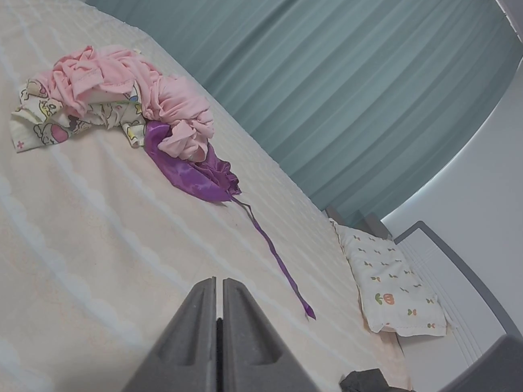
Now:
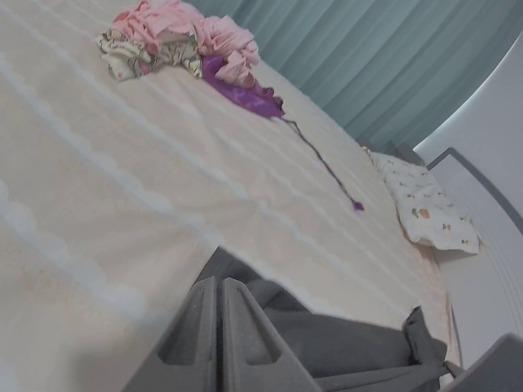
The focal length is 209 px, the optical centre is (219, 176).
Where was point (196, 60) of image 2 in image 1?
[139, 125]
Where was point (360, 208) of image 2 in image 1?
[312, 315]
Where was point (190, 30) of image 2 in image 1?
[132, 90]
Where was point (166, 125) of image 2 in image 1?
[51, 227]
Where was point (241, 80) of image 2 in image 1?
[188, 154]
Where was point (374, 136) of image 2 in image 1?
[342, 205]
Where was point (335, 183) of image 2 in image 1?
[286, 284]
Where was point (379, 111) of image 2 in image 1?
[349, 181]
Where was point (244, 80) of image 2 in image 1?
[192, 155]
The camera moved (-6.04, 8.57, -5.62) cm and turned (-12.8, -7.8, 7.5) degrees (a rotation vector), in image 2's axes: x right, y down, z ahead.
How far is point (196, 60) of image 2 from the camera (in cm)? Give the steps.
In image 1: (139, 125)
Lens distortion: too large to triangulate
Depth by eye ≈ 38.3 cm
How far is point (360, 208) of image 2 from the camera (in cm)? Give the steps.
In image 1: (312, 315)
Lens distortion: too large to triangulate
Depth by eye ≈ 40.2 cm
